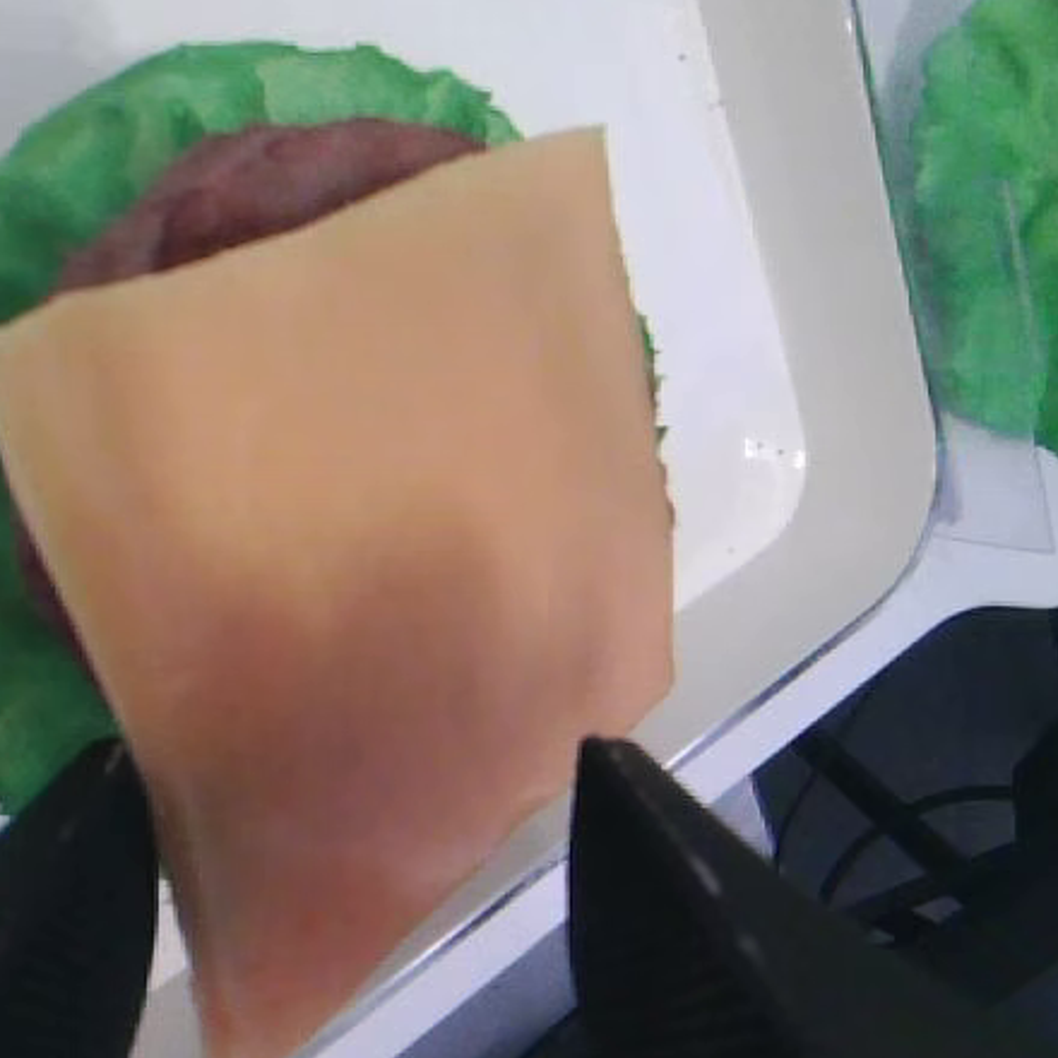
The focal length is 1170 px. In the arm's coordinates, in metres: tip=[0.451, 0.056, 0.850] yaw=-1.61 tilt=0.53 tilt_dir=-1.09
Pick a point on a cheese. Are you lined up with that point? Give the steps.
Cheese: pixel (337, 482)
Where the gripper would land: (368, 785)
Error right in the image ≈ -0.002 m
Error up in the image ≈ 0.031 m
Image right, in the arm's axes = (cos(yaw), sin(yaw)) = (cos(-1.61), sin(-1.61)) = (-0.039, -0.999)
Image up, in the arm's axes = (-sin(yaw), cos(yaw)) = (0.999, -0.039)
Move = error right × image right + error up × image up = -0.002 × (-0.039, -0.999) + 0.031 × (0.999, -0.039) = (0.031, 0.001) m
Target = tip + move = (0.451, 0.056) + (0.031, 0.001) = (0.482, 0.057) m
Distance to move = √(0.031² + 0.001²) = 0.031 m
Lined up (within 0.02 m)? 0.031 ≥ 0.02, so no
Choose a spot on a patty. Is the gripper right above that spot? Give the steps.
Patty: pixel (246, 186)
Where the gripper would land: (368, 785)
Error right in the image ≈ -0.003 m
Error up in the image ≈ 0.063 m
Image right, in the arm's axes = (cos(yaw), sin(yaw)) = (cos(-1.61), sin(-1.61)) = (-0.039, -0.999)
Image up, in the arm's axes = (-sin(yaw), cos(yaw)) = (0.999, -0.039)
Move = error right × image right + error up × image up = -0.003 × (-0.039, -0.999) + 0.063 × (0.999, -0.039) = (0.063, 0.001) m
Target = tip + move = (0.451, 0.056) + (0.063, 0.001) = (0.514, 0.057) m
Distance to move = √(0.063² + 0.001²) = 0.063 m
Lined up (within 0.02 m)? 0.063 ≥ 0.02, so no
